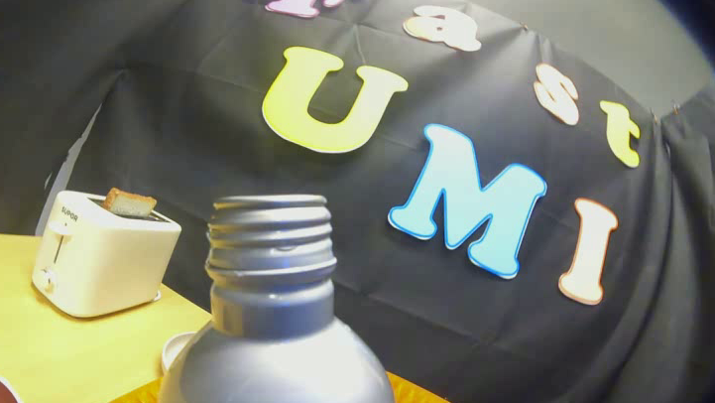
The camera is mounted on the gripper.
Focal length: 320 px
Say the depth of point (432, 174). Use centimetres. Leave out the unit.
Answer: 70.5
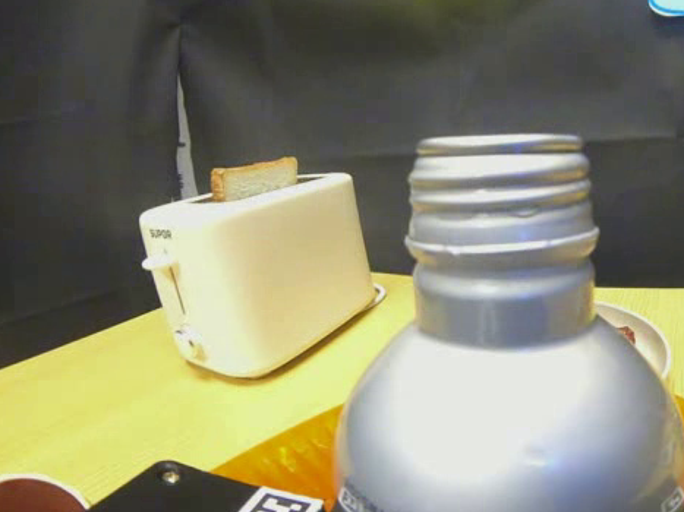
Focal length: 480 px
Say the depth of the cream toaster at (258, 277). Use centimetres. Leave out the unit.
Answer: 39.6
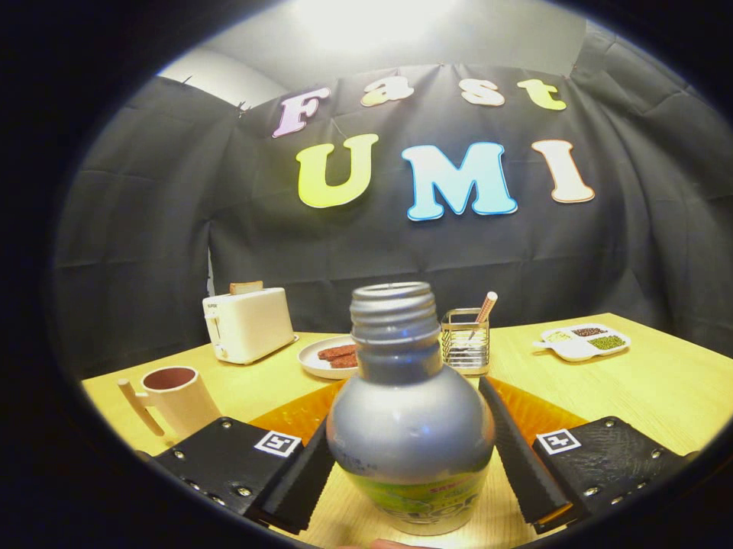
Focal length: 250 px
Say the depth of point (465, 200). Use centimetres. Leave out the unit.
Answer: 66.2
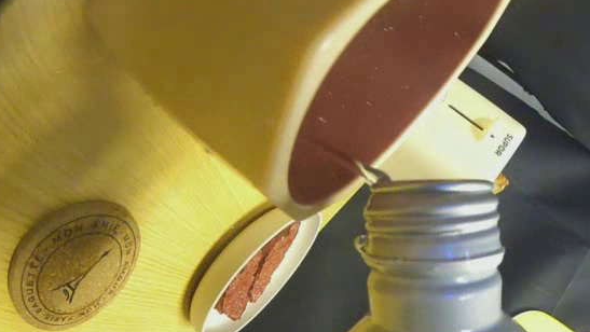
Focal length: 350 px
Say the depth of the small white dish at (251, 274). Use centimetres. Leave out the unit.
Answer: 36.2
